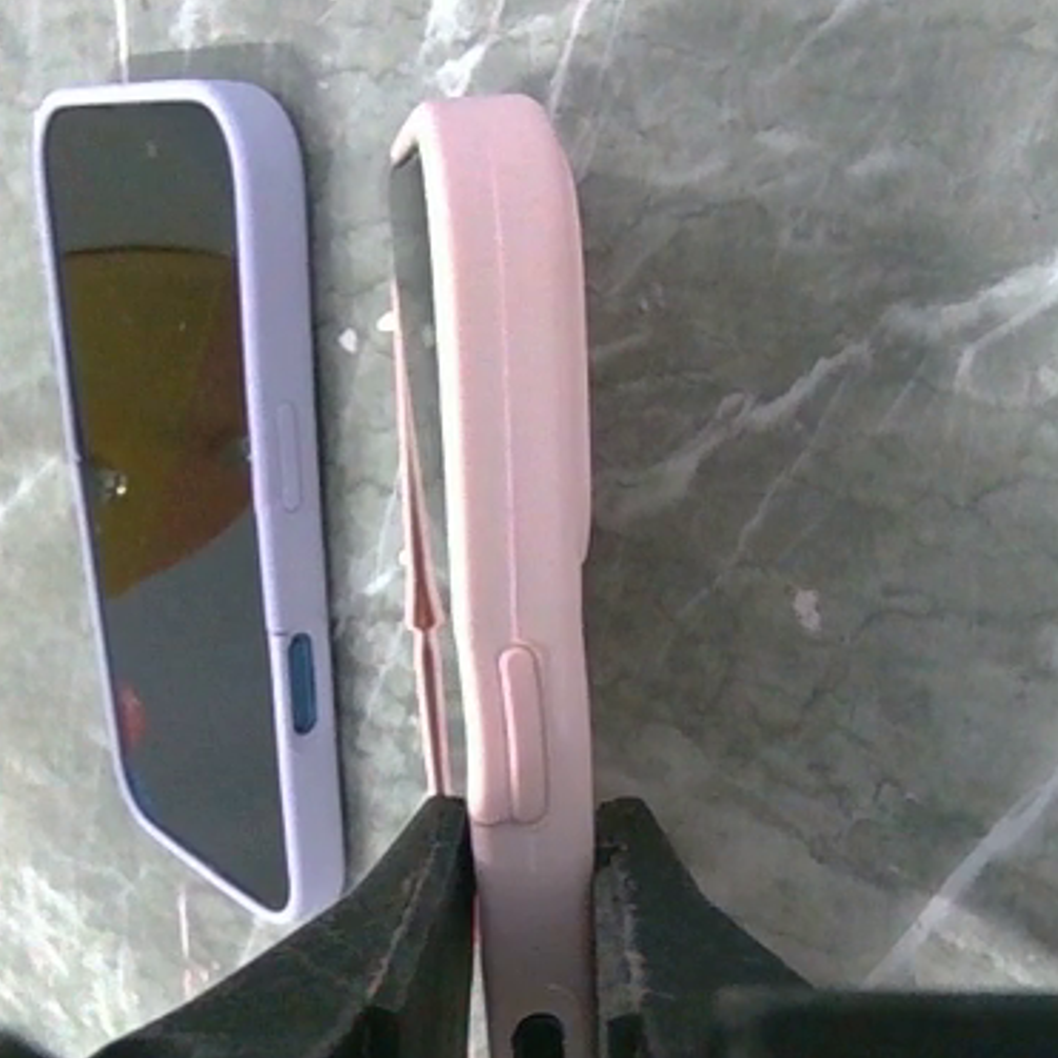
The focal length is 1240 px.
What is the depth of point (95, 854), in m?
0.339
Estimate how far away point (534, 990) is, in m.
0.119
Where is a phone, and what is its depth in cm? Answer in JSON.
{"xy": [166, 158], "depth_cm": 20.0}
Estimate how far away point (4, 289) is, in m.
0.286
